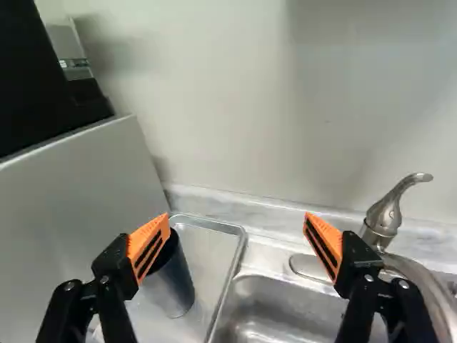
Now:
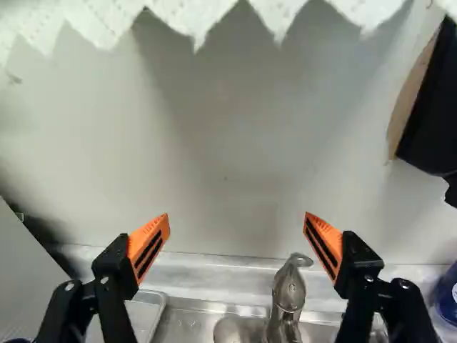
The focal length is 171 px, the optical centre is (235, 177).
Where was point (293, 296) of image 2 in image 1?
[390, 224]
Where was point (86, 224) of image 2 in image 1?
[187, 163]
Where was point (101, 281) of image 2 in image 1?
on the gripper
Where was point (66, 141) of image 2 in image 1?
[195, 85]
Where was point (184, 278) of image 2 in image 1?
[261, 218]
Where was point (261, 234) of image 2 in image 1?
[345, 183]
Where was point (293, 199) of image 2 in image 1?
[390, 148]
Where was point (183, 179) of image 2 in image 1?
[286, 123]
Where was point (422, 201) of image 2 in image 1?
out of view
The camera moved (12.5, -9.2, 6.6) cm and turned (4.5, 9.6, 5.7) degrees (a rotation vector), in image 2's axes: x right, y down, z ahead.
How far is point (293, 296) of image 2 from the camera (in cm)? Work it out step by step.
In image 1: (390, 224)
Lens distortion: small
Without the rotation = (390, 224) rotated by (-4.5, -9.6, -5.7) degrees = (351, 219)
Parallax in y = 219 − 296 = -77 px
Pixels from centre = 219 − 177 = 42 px
Depth = (focal length × move down − pixels from centre × move ahead) / parallax = (171 × (-9.2) − 42 × 6.6) / (-77) = (-1573.2 − 277.2) / (-77) = -1850.4 / (-77) = 24.0 cm
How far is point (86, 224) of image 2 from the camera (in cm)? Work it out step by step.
In image 1: (187, 163)
Lens distortion: small
Without the rotation = (187, 163) rotated by (-4.5, -9.6, -5.7) degrees = (154, 183)
Parallax in x = 154 − 86 = 68 px
Pixels from centre = 154 − 235 = -81 px
Depth = (focal length × move right − pixels from centre × move ahead) / parallax = (171 × 12.5 − (-81) × 6.6) / 68 = (2137.5 − (-534.6)) / 68 = 2672.1 / 68 = 39.3 cm
